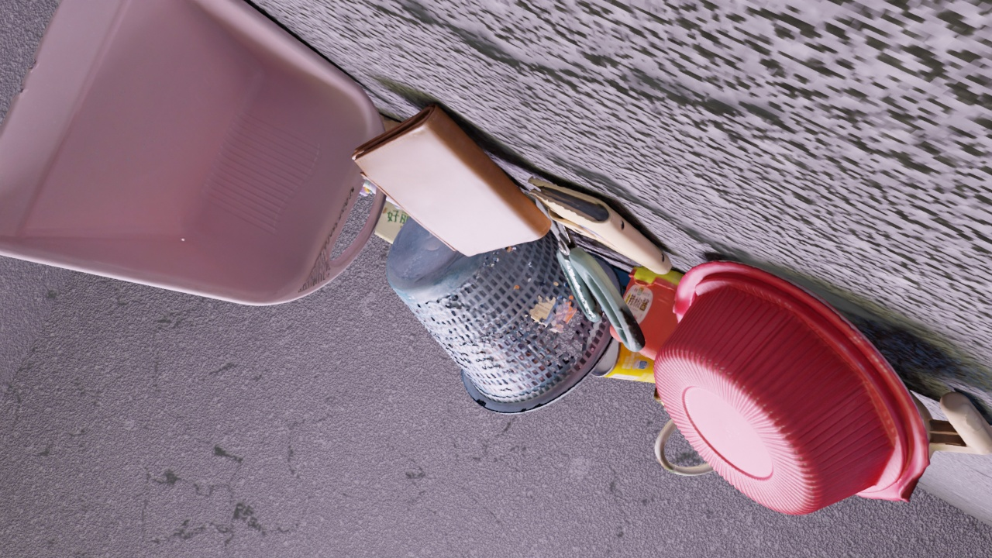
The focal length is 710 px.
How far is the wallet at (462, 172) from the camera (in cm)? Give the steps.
Edges: (394, 126), (514, 246)
Physical span: about 13.1 cm
Apparent span = sqrt((514 - 394)^2 + (246 - 126)^2) = 170 px
Depth = focal length * physical span / apparent span = 710 * 13.1 / 170 = 54.7 cm
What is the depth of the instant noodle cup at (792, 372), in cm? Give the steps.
Edges: (675, 295), (910, 497)
Physical span: about 20.3 cm
Apparent span = sqrt((910 - 675)^2 + (497 - 295)^2) = 310 px
Depth = focal length * physical span / apparent span = 710 * 20.3 / 310 = 46.5 cm
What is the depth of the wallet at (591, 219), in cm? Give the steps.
Edges: (529, 190), (670, 263)
Physical span: about 12.2 cm
Apparent span = sqrt((670 - 529)^2 + (263 - 190)^2) = 159 px
Depth = focal length * physical span / apparent span = 710 * 12.2 / 159 = 54.5 cm
